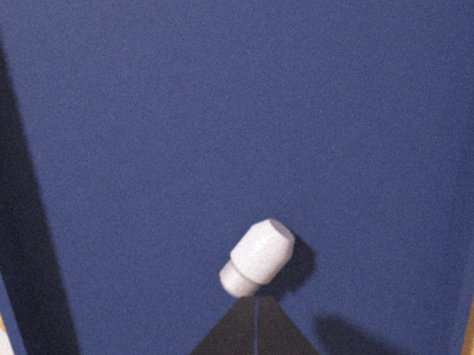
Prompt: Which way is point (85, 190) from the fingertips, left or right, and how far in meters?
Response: I'd say 0.077 metres left.

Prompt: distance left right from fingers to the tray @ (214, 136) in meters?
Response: 0.019 metres left, roughly.

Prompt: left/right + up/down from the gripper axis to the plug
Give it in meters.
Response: 0.000 metres right and 0.011 metres up, roughly.

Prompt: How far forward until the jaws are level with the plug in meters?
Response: About 0.020 metres, forward only.

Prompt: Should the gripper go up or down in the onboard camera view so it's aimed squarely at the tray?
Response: Go up to aim at the tray.

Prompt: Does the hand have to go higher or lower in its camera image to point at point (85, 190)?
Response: In the picture, up.

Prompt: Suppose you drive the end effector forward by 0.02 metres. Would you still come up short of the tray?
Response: Yep

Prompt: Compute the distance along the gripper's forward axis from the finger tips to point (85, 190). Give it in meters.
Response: Something like 0.038 metres.

